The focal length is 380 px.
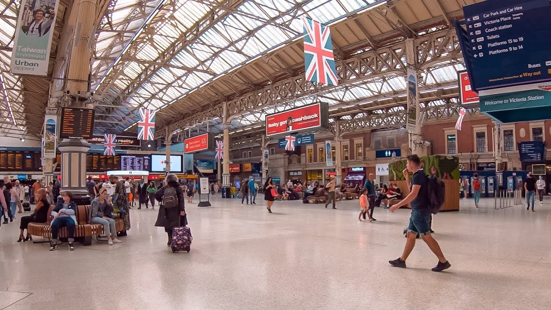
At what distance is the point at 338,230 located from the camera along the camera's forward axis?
383 inches

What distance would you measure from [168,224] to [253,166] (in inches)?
1712

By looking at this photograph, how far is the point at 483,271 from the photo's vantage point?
5.23m

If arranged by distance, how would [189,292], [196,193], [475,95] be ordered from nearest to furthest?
[189,292] < [475,95] < [196,193]

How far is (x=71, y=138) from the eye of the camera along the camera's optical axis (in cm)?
970

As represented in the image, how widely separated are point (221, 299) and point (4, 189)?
11945mm

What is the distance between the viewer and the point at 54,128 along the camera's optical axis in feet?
62.8

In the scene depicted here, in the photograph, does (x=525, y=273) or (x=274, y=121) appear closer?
(x=525, y=273)

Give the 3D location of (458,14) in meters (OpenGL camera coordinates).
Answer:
(7.36, 5.63, -15.36)

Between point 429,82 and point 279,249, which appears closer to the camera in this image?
point 279,249

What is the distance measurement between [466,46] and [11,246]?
9978mm

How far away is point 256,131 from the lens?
146 ft

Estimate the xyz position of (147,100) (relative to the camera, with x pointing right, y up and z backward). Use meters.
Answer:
(-10.09, 4.31, -30.02)

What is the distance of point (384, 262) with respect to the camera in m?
5.84

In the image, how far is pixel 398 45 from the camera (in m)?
17.8

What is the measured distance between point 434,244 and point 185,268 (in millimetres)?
3534

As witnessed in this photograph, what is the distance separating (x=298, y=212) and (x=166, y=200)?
8.91 metres

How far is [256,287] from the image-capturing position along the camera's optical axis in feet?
14.8

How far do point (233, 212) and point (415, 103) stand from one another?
8.92m

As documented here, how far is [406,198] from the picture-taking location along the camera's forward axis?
5.19 m

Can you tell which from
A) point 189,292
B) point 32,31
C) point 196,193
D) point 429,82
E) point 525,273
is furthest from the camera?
point 196,193

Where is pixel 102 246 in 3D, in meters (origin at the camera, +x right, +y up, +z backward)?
(-3.51, -1.86, -7.76)

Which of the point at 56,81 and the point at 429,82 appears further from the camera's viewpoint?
the point at 429,82
